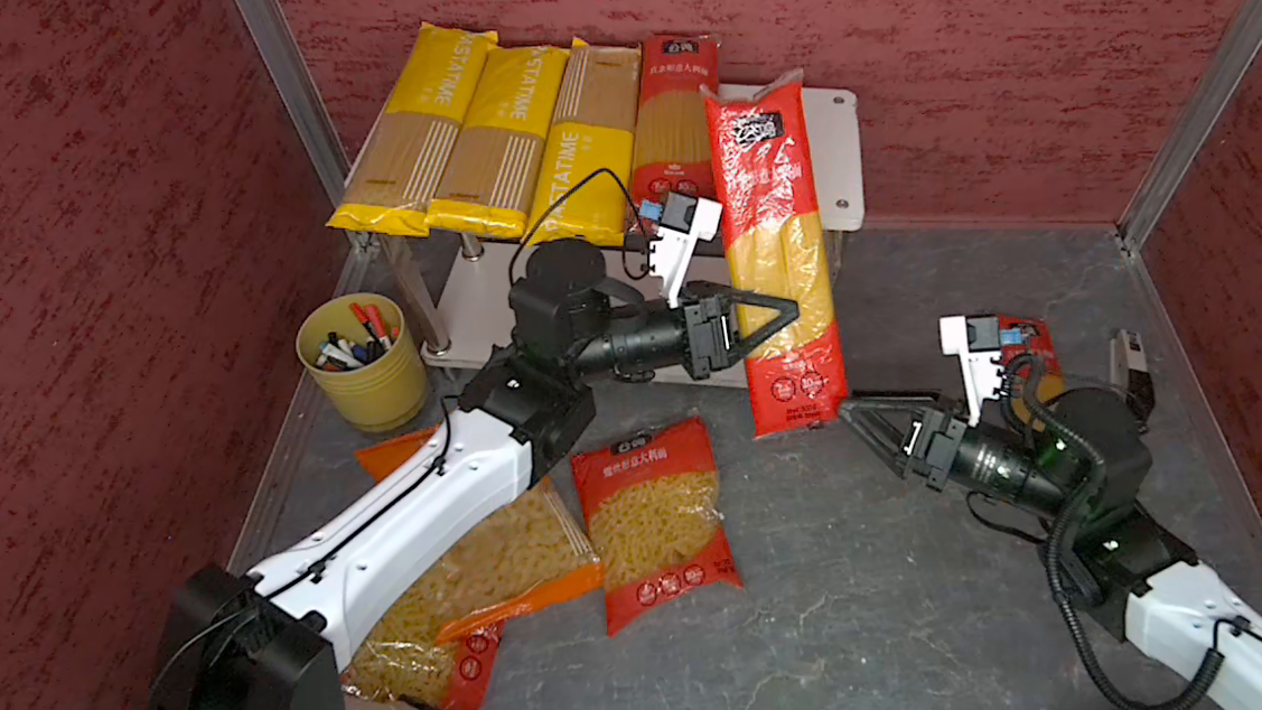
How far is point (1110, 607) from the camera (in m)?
0.581
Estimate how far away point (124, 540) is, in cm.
77.6
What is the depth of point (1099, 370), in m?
1.077
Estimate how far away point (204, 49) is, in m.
0.898
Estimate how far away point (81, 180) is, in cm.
71.8
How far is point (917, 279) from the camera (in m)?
1.187
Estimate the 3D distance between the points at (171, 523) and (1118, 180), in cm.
128.7
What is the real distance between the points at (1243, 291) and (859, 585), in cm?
62.7
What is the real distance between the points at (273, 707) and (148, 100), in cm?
66.4
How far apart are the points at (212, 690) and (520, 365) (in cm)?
27.9
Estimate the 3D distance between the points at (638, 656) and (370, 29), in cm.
80.5
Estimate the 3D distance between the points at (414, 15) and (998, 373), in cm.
79.7
